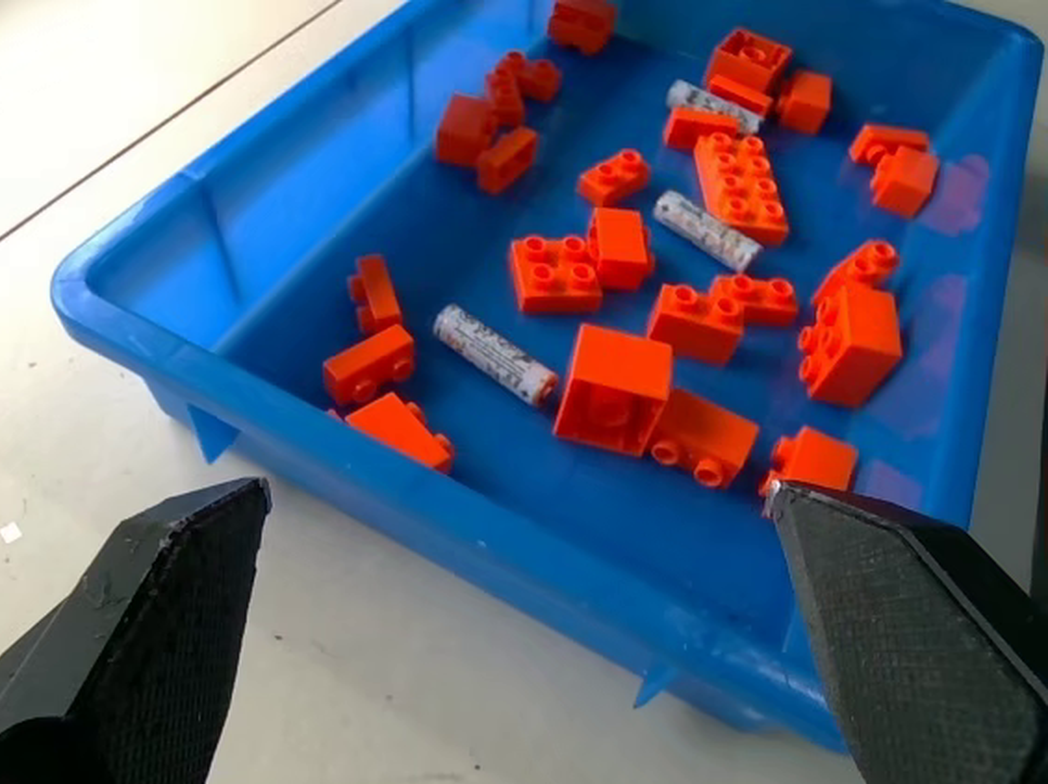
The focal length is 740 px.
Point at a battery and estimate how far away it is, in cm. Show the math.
Pixel: (501, 360)
Edge pixels: (438, 316), (549, 394)
Size in the image = sqrt((549 - 438)^2 + (394 - 316)^2) = 136 px
True size ≈ 4.6 cm
Distance = focal length * true size / size in the image = 740 * 4.6 / 136 = 25.0 cm
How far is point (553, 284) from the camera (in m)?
0.265
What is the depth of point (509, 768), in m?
0.186
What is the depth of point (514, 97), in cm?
32.4
